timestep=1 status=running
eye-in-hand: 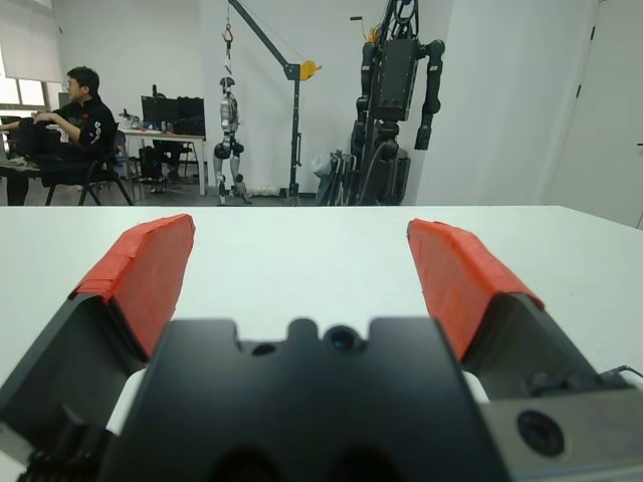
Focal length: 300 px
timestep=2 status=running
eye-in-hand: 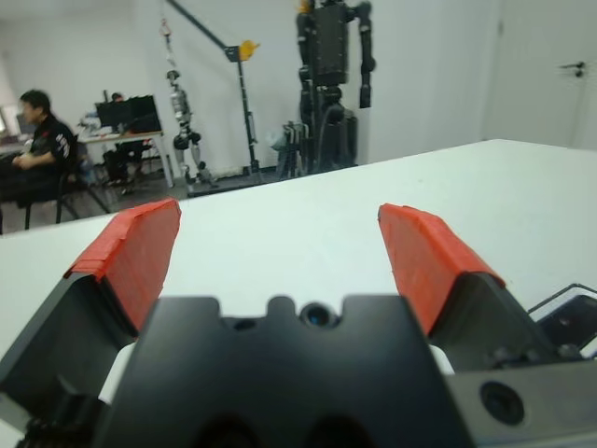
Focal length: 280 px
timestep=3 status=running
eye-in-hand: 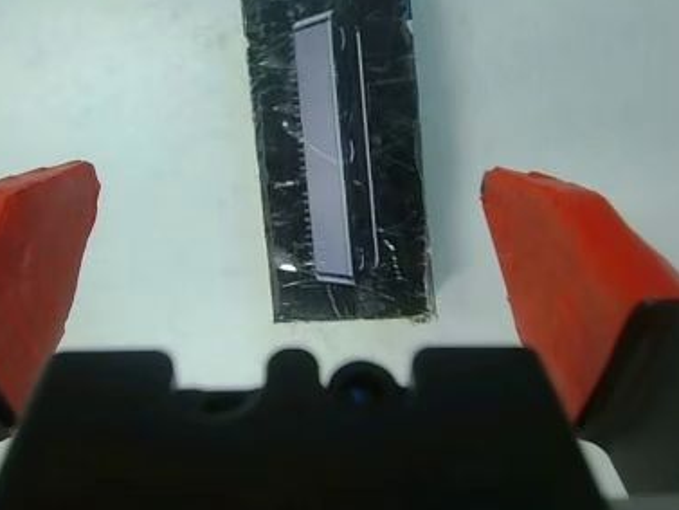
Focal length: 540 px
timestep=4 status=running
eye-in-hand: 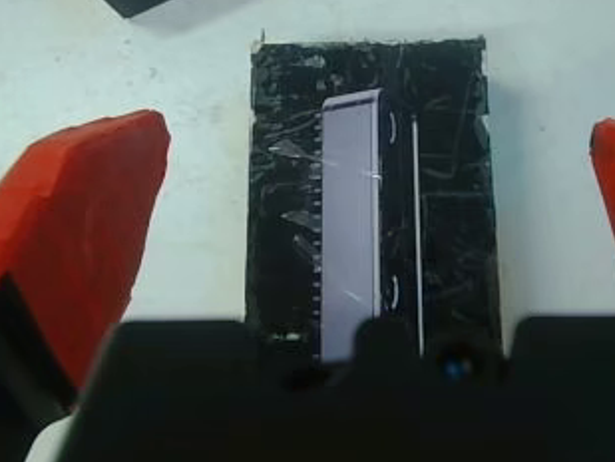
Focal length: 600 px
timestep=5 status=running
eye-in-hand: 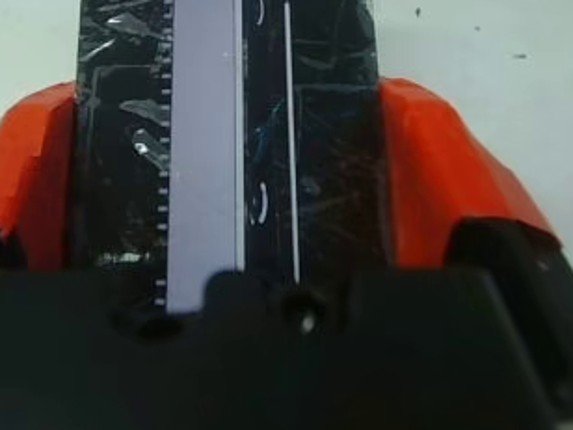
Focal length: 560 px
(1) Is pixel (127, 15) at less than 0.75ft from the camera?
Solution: yes
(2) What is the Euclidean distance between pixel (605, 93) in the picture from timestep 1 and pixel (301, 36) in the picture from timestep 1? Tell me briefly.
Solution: Roughly 7.7ft.
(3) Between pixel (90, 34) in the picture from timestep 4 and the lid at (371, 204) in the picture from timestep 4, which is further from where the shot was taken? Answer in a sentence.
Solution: Pixel (90, 34) in the picture from timestep 4, it's more distant.
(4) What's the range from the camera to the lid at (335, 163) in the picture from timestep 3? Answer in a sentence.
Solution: It's 0.6ft away.
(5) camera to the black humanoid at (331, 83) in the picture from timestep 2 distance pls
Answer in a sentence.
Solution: The depth is 4.1ft.
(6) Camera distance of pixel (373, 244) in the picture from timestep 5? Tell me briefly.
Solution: 0.3ft, roughly.
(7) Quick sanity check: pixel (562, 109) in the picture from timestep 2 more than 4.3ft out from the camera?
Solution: yes
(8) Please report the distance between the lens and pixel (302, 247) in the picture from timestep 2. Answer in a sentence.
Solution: The camera is 1.2ft from pixel (302, 247) in the picture from timestep 2.
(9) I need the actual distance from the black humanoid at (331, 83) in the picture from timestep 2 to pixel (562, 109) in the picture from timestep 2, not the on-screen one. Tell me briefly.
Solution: Around 6.1ft, point to point.
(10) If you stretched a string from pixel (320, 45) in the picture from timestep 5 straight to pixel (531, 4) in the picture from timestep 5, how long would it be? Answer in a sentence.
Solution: They're about 0.3ft apart.
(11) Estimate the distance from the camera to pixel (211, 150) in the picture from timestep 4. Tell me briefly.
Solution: Approximately 0.5ft.
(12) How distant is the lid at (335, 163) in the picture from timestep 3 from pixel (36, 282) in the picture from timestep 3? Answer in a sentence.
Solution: My estimate is 0.3ft.
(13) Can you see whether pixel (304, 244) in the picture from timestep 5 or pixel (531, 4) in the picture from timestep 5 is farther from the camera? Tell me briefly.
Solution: Probably pixel (531, 4) in the picture from timestep 5.
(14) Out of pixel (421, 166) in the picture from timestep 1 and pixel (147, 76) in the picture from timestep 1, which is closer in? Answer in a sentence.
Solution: Pixel (421, 166) in the picture from timestep 1 is closer.
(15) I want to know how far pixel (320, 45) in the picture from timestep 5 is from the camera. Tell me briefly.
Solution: Looks like 0.4ft.
